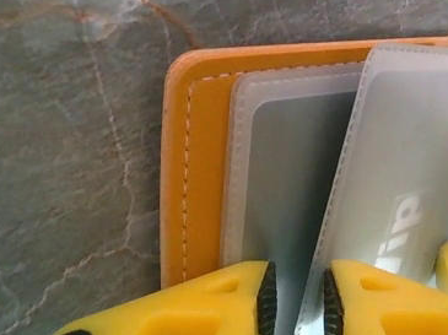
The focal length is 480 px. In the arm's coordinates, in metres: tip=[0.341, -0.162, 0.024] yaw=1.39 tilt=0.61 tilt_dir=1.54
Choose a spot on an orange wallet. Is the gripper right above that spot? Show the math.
Orange wallet: at (201, 77)
Spot straight below the gripper: (286, 269)
Offset right in the image ≈ -0.014 m
Offset up in the image ≈ 0.043 m
Image right, in the arm's axes = (cos(yaw), sin(yaw)) = (cos(1.39), sin(1.39)) = (0.180, 0.984)
Image up, in the arm's axes = (-sin(yaw), cos(yaw)) = (-0.984, 0.180)
Move = offset right × image right + offset up × image up = -0.014 × (0.180, 0.984) + 0.043 × (-0.984, 0.180) = (-0.045, -0.006) m
Target = tip + move = (0.341, -0.162) + (-0.045, -0.006) = (0.296, -0.168) m
Distance to move = √((-0.045)² + (-0.006)²) = 0.045 m
Lined up (within 0.02 m)? 0.045 ≥ 0.02, so no
